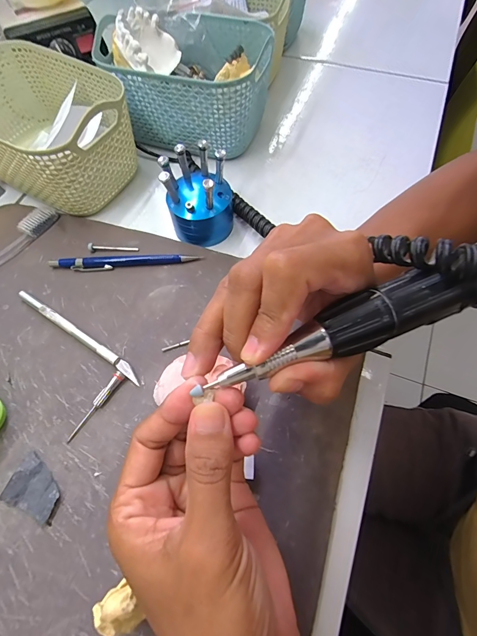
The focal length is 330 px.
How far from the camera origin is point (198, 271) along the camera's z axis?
300mm

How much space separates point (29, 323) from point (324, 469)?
26.2 cm

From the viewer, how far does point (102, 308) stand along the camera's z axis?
0.930 feet

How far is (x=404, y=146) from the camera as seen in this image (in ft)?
1.235

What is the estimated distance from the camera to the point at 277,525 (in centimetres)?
20.3

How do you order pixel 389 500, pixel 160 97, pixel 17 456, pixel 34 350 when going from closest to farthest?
pixel 17 456 < pixel 34 350 < pixel 160 97 < pixel 389 500

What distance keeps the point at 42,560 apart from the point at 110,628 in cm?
7.1

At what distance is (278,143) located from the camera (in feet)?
1.251

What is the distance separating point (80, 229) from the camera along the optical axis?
0.327 m

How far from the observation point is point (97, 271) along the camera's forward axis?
0.300 m

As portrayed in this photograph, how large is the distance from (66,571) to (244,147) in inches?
15.47

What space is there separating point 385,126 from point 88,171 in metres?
0.334

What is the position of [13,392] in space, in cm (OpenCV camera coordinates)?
(-17.3, 5.7, 24.8)

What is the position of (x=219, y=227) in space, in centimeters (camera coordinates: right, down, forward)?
(-1.8, -8.3, 30.9)

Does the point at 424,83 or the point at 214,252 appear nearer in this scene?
the point at 214,252

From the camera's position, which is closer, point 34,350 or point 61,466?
point 61,466

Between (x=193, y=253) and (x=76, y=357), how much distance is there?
0.134 m

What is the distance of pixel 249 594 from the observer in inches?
4.67

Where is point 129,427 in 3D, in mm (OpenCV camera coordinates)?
(-79, 80, 234)

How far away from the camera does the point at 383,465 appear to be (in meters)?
0.417

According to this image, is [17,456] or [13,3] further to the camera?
[13,3]

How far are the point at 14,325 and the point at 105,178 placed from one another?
158 mm

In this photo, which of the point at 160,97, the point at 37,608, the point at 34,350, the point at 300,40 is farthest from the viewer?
the point at 300,40
